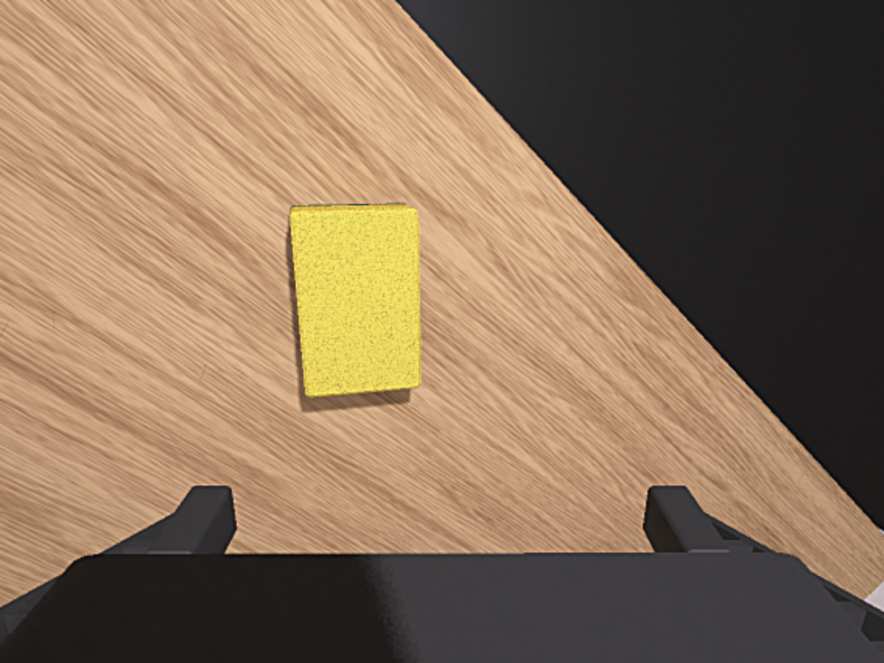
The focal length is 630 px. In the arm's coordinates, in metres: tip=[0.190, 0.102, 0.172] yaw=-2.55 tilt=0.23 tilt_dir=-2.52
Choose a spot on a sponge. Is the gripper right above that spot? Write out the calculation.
Sponge: pixel (358, 296)
Spot straight below the gripper: (345, 276)
Gap right in the picture ~ 0.008 m
Gap up in the picture ~ -0.011 m
Picture right, in the arm's axes = (cos(yaw), sin(yaw)) = (cos(-2.55), sin(-2.55)) = (-0.830, -0.558)
Picture up, in the arm's axes = (-sin(yaw), cos(yaw)) = (0.558, -0.830)
Move = gap right * picture right + gap up * picture up = 0.008 * (-0.830, -0.558) + (-0.011) * (0.558, -0.830) = (-0.013, 0.005) m
New position = tip + move = (0.190, 0.102) + (-0.013, 0.005) = (0.177, 0.107) m
Length of the move = sqrt((-0.013)**2 + 0.005**2) = 0.014 m
Lined up (within 0.02 m)? 0.014 < 0.02, so yes
